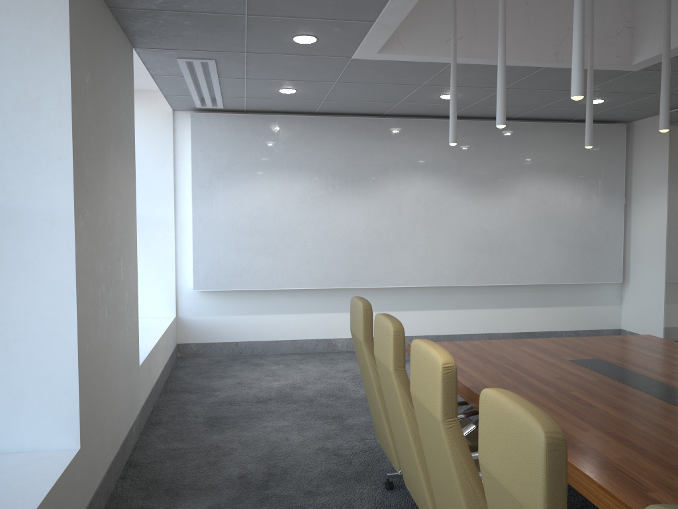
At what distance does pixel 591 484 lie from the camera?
7.83 ft

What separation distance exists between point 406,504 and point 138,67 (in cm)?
560

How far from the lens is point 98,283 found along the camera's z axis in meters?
3.95

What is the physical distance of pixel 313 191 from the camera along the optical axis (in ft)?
27.6

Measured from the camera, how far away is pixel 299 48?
5.32 m

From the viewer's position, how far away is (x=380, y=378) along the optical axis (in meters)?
3.51

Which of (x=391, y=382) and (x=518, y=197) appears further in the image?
(x=518, y=197)

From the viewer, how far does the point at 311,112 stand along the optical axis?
27.5ft

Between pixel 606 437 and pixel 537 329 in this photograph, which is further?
pixel 537 329

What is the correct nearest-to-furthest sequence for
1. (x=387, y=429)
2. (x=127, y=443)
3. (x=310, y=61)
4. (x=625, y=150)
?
(x=387, y=429), (x=127, y=443), (x=310, y=61), (x=625, y=150)

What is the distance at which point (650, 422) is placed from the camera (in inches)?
120

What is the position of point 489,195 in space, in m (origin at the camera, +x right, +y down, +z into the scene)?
(2.27, -0.88, 8.84)

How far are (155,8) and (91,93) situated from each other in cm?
96

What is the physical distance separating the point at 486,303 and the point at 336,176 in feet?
10.1

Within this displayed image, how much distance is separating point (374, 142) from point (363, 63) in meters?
2.73

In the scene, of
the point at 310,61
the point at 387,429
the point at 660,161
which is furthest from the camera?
the point at 660,161

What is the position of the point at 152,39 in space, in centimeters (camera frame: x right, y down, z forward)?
(-160, -184, 504)

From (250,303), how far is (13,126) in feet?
17.9

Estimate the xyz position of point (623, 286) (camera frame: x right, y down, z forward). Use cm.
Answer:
(459, 52, 947)

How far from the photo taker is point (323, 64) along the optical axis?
19.2 ft

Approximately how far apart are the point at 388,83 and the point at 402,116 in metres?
2.14

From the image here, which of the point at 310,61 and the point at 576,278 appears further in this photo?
the point at 576,278

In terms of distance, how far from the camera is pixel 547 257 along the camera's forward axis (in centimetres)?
904
